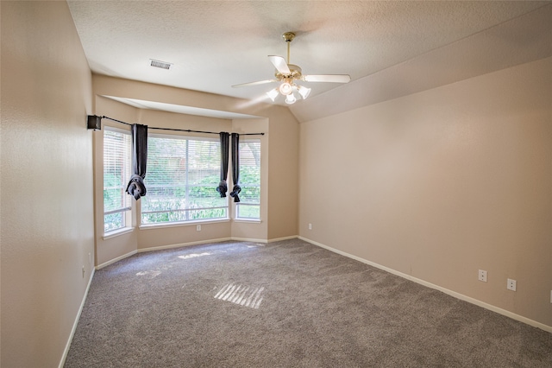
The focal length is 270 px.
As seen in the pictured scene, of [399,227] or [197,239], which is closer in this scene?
[399,227]

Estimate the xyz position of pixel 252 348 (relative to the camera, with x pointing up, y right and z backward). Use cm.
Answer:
(-137, -20, -226)

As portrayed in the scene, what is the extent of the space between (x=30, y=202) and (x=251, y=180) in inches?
170

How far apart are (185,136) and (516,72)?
4840mm

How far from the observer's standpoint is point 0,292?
1.10 m

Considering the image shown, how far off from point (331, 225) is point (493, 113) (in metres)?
2.95

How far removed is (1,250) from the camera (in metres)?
1.12

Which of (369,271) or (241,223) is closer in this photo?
(369,271)

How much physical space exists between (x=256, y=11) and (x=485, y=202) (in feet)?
9.97

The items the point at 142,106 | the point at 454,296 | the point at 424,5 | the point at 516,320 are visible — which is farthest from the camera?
the point at 142,106

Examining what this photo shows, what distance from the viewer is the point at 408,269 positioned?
3.76 m

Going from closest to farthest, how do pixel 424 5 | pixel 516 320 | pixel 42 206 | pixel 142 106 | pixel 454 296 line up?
1. pixel 42 206
2. pixel 424 5
3. pixel 516 320
4. pixel 454 296
5. pixel 142 106

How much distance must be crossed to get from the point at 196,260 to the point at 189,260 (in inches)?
4.4

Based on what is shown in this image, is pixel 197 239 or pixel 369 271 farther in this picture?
pixel 197 239

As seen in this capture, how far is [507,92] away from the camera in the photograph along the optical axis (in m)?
2.79

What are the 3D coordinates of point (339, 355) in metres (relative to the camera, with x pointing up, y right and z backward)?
(-1.38, 0.51, -2.18)

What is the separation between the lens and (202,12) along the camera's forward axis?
232 cm

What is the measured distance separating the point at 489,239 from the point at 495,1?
2.27m

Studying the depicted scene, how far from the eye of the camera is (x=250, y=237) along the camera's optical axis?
222 inches

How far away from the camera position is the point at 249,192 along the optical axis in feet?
18.7

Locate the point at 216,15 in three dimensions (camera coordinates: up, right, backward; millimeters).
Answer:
(1468, -517, -2365)

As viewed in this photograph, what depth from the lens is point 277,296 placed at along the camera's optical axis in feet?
10.5

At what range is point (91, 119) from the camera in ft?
10.7
